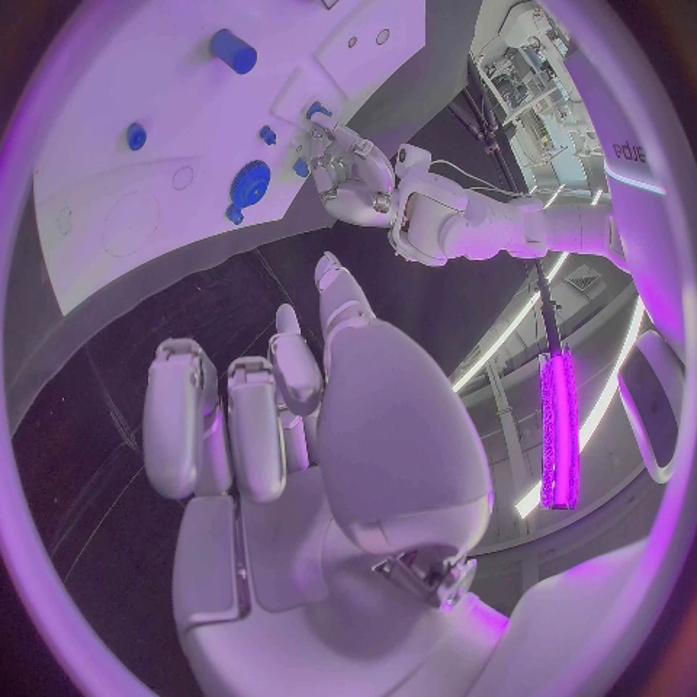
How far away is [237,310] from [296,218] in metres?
0.468

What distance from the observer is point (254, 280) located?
79.6 centimetres

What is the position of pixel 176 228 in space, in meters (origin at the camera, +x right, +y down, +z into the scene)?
(-0.195, -0.113, 0.164)

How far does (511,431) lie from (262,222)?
276.6 centimetres

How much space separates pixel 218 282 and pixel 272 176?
587 millimetres

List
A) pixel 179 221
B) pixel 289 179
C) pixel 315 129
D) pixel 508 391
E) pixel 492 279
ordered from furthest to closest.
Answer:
pixel 508 391, pixel 492 279, pixel 289 179, pixel 315 129, pixel 179 221

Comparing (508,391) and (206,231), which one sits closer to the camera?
(206,231)

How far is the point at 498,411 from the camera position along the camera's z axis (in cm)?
197.7

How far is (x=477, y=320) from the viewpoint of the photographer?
3.633 feet

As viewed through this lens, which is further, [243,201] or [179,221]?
[243,201]

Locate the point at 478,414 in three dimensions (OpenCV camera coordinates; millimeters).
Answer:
(1967, 769, 2358)

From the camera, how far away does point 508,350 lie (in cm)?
240.6

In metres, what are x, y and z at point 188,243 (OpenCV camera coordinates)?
(-0.207, -0.113, 0.200)

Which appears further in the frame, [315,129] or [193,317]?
[193,317]

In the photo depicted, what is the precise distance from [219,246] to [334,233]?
63.5 centimetres

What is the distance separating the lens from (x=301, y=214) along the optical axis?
44.7 centimetres

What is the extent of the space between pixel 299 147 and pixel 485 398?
10.051 ft

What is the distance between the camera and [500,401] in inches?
80.32

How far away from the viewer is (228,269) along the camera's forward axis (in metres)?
0.706

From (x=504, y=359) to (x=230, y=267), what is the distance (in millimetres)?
3506

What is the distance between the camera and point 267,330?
86.3cm

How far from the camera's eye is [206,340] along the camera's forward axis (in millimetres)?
659

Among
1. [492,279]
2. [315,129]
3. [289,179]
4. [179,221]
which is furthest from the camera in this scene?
[492,279]
